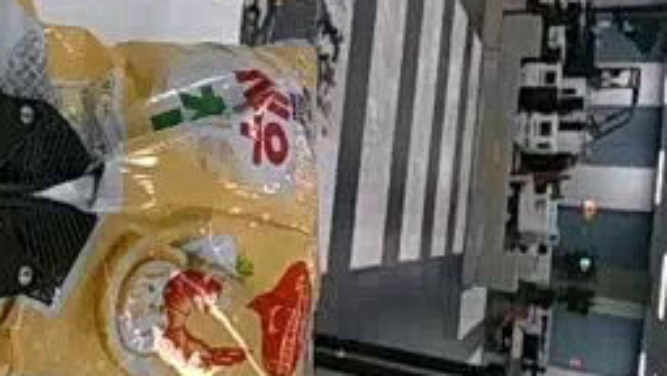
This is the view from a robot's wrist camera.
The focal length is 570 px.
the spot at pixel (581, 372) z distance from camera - 1334.8cm
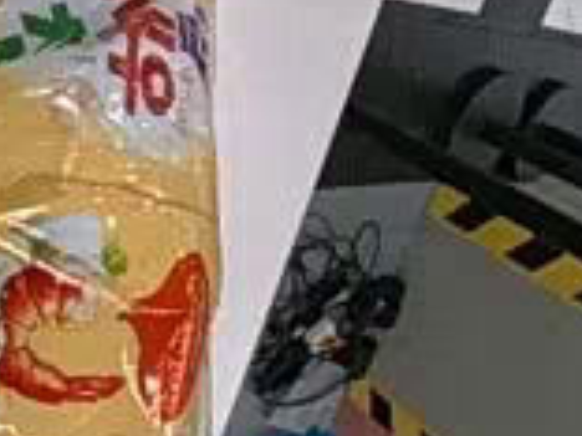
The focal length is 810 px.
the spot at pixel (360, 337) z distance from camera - 231.9cm
